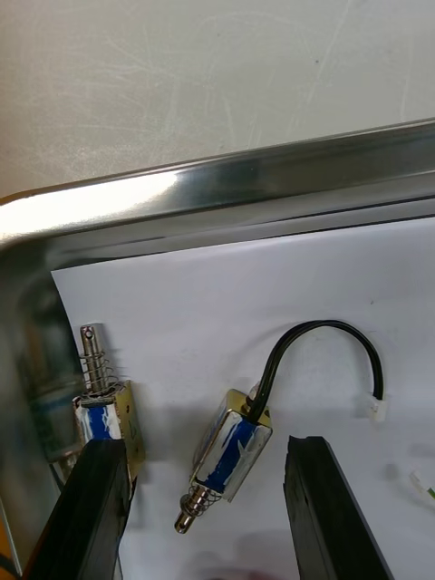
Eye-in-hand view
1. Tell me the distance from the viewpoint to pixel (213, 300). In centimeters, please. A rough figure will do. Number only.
12
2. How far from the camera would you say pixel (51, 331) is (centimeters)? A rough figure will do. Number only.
12
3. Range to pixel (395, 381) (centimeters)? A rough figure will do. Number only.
12
